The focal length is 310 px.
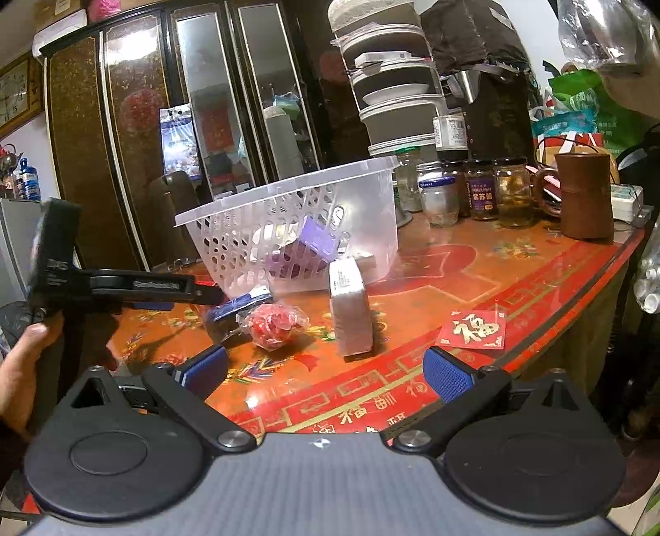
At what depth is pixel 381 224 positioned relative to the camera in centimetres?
31.4

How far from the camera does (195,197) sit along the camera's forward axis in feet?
2.668

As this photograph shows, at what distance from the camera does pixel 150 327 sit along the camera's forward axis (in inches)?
15.05

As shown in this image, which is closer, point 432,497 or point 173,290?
point 432,497

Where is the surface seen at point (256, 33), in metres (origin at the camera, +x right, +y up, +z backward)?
(-0.345, 1.187, -1.127)

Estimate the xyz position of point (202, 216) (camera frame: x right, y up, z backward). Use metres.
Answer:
(-0.147, 0.071, -0.339)

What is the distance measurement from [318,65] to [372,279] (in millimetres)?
1418

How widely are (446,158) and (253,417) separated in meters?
0.547

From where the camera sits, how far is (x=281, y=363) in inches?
9.36

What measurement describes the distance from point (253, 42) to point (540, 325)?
5.212ft

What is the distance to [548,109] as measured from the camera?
0.715 meters

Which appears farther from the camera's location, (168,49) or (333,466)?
(168,49)

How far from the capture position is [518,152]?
49.5 centimetres

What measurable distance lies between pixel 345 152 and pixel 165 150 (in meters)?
0.860

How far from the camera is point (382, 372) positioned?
199 mm

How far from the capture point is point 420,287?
306 mm

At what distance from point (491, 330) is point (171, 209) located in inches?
32.01

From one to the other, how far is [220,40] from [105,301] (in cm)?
148.5

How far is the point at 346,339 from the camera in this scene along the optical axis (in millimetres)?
214

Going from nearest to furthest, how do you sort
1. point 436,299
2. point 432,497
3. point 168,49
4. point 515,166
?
point 432,497 → point 436,299 → point 515,166 → point 168,49

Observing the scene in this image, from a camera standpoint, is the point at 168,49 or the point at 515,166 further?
the point at 168,49

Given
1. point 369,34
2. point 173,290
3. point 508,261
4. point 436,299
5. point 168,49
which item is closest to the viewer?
point 173,290

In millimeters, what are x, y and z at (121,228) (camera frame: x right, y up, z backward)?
(-904, 208, -1117)
